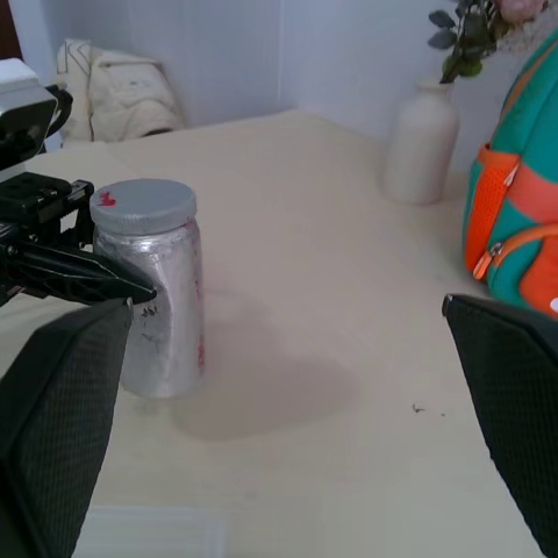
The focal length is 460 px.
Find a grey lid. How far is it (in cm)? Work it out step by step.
Location: (143, 206)
Endpoints: (91, 207), (195, 207)
Apparent size = 195 - 91 = 104 px
Physical size: about 5.3 cm
Depth = focal length * physical size / apparent size = 460 * 5.3 / 104 = 23.4 cm
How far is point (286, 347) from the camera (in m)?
0.341
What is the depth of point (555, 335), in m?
0.072
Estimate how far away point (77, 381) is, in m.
0.073
